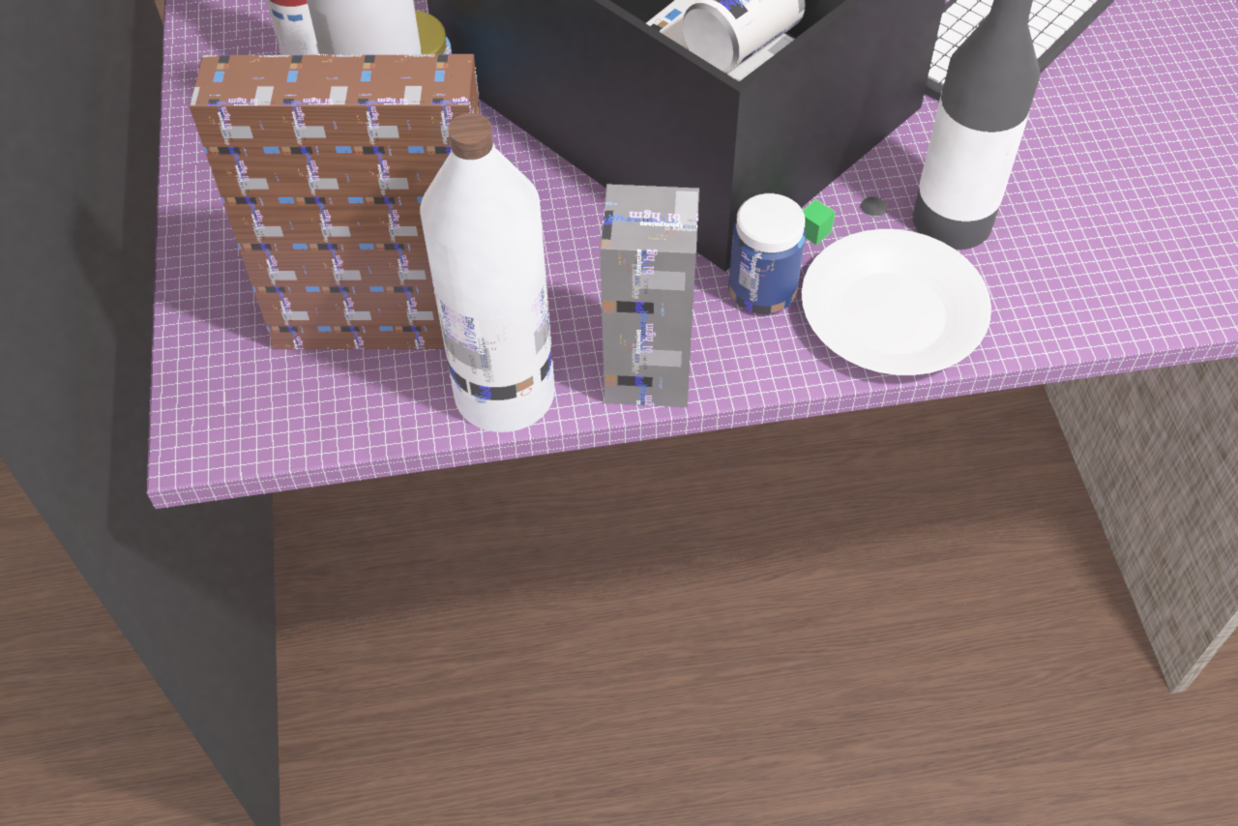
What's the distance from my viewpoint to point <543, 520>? roughly 2.11 m
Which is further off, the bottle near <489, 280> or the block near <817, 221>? the block
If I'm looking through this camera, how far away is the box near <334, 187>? roughly 1.07 m
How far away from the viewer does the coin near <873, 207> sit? roughly 1.33 m
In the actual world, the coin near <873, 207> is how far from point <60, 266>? roughly 0.75 m
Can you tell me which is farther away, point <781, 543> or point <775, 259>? point <781, 543>
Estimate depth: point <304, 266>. roughly 1.15 m
